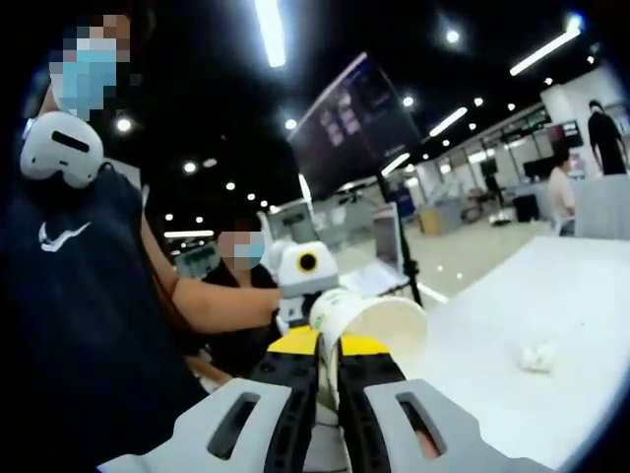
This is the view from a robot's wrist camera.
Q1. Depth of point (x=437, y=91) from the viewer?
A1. 103.0 in

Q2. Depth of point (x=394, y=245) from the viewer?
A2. 25.7 in

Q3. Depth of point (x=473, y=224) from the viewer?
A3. 184.8 in

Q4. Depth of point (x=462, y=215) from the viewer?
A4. 185.9 in

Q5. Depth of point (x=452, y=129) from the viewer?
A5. 174.3 in

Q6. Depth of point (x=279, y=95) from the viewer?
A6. 82.9 in

